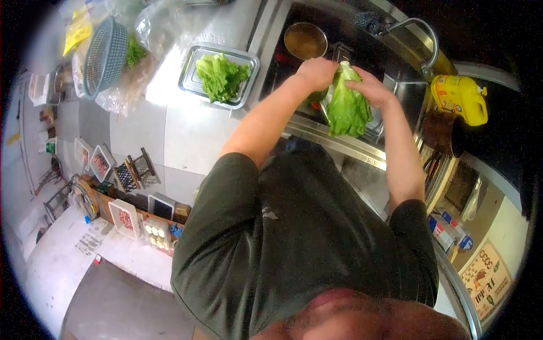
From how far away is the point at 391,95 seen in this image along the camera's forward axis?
0.884ft

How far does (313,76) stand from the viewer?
0.33 meters

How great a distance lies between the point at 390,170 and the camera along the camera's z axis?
0.30 meters

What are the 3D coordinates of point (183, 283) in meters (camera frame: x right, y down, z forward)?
(-0.093, 0.120, 0.154)

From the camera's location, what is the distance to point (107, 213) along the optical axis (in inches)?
51.63

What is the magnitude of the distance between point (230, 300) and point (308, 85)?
0.39 metres

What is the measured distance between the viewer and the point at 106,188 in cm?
128.0

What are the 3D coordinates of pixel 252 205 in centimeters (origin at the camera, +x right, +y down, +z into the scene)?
(-1.8, 3.9, 23.8)

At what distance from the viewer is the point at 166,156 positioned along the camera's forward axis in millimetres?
1393

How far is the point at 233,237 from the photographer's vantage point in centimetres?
19.4

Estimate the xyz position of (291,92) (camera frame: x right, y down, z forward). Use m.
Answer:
(0.052, -0.166, 0.314)

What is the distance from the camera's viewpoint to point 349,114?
1.182 feet

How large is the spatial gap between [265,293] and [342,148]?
52.8 cm

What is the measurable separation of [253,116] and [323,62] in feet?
0.75

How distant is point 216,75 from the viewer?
0.44 m
